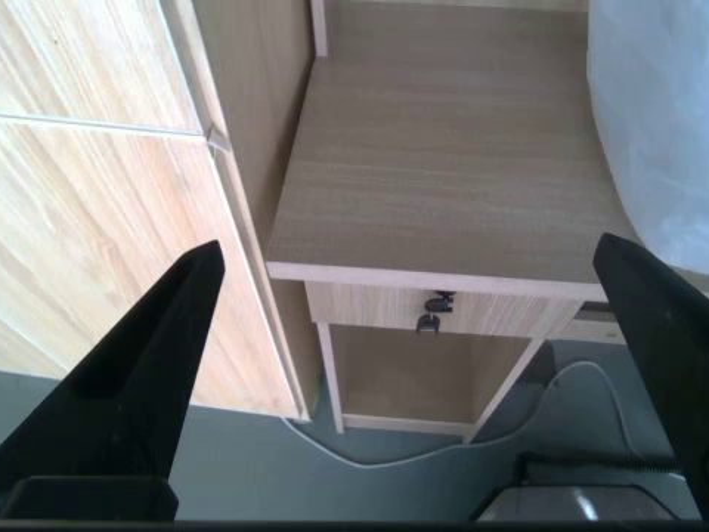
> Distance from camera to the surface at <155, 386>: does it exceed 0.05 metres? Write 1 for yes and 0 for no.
1
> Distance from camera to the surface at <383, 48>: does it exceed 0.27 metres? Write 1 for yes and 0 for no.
1
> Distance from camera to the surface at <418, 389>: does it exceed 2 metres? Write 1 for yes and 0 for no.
0
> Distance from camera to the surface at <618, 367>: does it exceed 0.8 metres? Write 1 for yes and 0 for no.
1
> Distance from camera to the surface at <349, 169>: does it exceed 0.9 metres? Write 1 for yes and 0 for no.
0
